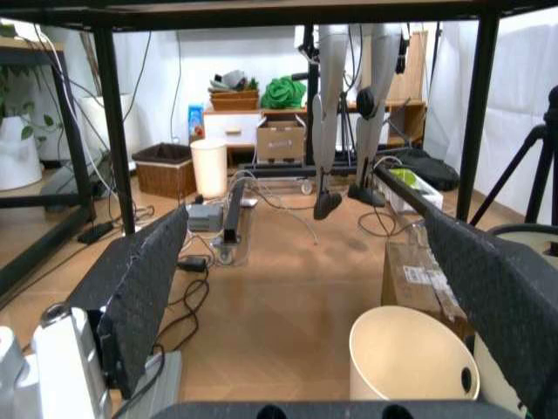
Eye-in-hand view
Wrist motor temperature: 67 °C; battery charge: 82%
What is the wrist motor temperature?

67 °C

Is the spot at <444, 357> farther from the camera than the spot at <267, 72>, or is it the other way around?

The spot at <267, 72> sits farther back.

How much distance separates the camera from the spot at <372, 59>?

I'd estimate 1.14 m.

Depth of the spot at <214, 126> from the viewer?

2.27 m or so.

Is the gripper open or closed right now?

It's open.

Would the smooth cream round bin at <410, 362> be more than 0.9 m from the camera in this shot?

No

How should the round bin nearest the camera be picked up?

Grip it gently by the rim or wall so that it doesn't tip over or get squashed.

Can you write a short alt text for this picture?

A cluttered workshop with a brown floor, seen between two dark gripper fingers, with robot legs hanging from a black frame.

